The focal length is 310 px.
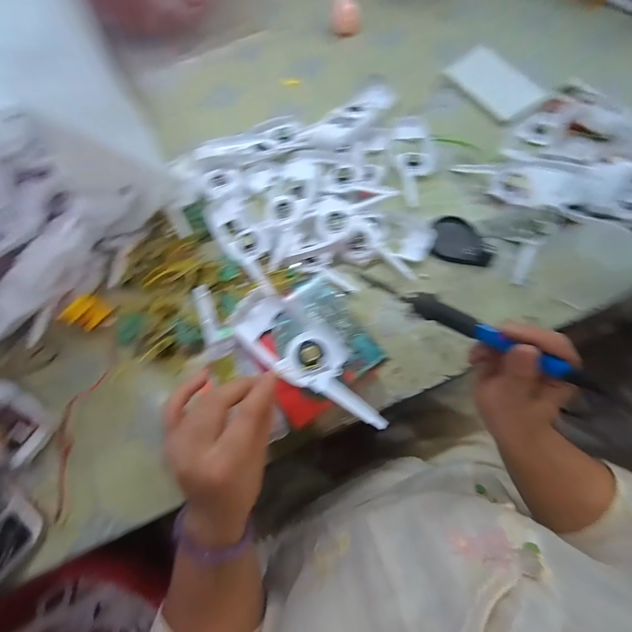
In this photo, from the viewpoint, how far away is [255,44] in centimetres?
58.0

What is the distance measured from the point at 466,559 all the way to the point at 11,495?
1.529ft

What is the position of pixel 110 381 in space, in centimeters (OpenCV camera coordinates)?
(-25.6, 8.2, 39.2)

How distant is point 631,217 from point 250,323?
49.5 cm

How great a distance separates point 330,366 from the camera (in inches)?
11.38

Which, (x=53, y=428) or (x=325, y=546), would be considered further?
(x=53, y=428)

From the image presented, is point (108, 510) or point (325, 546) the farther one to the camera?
point (108, 510)

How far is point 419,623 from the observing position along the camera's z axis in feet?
0.670

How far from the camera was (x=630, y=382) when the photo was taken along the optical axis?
64.0cm

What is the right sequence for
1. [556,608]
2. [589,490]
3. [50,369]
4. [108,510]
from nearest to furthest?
[556,608]
[589,490]
[108,510]
[50,369]

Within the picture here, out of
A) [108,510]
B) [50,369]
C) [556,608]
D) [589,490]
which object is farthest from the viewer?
[50,369]

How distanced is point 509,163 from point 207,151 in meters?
0.439

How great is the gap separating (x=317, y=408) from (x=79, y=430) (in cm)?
29.8

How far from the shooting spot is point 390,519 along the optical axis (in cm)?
29.0

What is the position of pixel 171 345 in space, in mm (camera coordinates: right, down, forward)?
(-185, 38, 401)

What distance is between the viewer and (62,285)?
411 mm

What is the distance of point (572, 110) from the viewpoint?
45.7 centimetres

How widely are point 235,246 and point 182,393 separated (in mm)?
240

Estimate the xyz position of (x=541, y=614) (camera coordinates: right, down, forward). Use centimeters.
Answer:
(13.6, 17.9, 18.9)

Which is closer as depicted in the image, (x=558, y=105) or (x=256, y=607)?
(x=256, y=607)

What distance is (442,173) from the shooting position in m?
0.472

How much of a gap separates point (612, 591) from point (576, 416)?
2.476 feet

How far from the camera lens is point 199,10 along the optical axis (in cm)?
55.3
